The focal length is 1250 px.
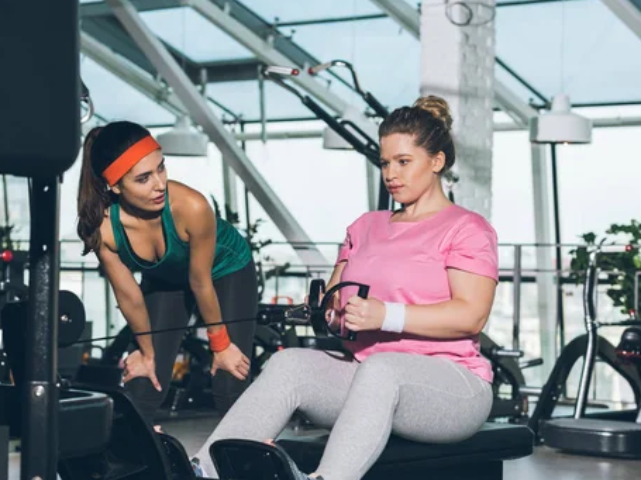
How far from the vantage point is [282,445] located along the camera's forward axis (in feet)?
8.14

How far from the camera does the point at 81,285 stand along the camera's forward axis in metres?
10.6

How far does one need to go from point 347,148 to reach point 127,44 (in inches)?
190

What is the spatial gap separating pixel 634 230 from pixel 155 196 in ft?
15.6

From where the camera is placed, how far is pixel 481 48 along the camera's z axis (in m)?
7.32

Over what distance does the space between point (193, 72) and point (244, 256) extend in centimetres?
936

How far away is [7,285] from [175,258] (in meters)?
2.26

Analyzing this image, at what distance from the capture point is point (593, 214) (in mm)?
11503

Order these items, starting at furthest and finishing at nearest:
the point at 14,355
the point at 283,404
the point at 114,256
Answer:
1. the point at 114,256
2. the point at 283,404
3. the point at 14,355

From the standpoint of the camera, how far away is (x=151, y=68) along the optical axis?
1231 centimetres

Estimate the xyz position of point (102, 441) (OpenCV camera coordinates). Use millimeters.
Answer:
(-284, 262, 1625)

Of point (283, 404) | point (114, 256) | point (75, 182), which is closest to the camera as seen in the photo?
point (283, 404)

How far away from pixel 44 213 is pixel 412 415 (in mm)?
1191

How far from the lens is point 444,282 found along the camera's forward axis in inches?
102

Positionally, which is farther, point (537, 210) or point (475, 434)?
point (537, 210)

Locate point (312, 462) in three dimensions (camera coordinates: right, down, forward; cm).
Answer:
(-2, 44, 248)

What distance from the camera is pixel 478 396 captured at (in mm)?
2547

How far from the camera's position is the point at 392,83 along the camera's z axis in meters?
11.3

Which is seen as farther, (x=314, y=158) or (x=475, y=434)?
(x=314, y=158)

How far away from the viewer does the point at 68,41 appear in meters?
1.31

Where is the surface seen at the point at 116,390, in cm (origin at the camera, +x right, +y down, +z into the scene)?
(-35, 26, 212)

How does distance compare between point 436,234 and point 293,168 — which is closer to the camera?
point 436,234

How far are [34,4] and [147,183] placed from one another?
1.56m
